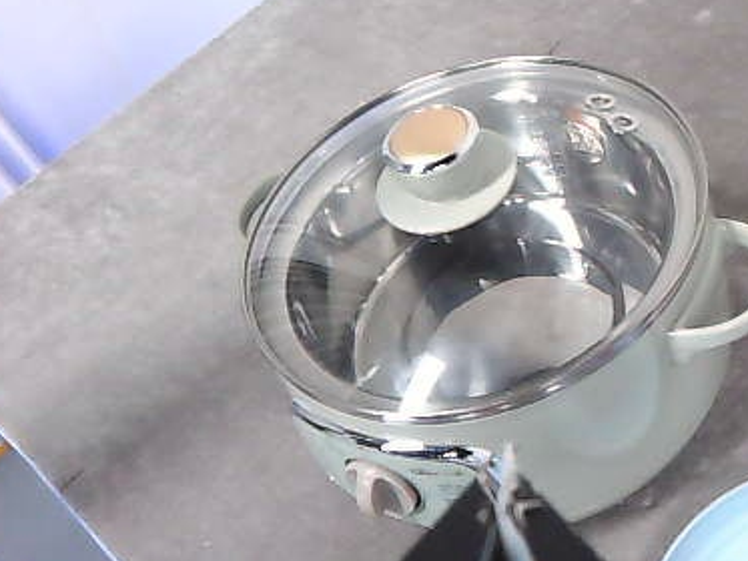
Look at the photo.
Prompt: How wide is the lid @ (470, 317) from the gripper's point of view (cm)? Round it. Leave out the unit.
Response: 23

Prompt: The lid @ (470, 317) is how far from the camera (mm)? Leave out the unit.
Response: 565

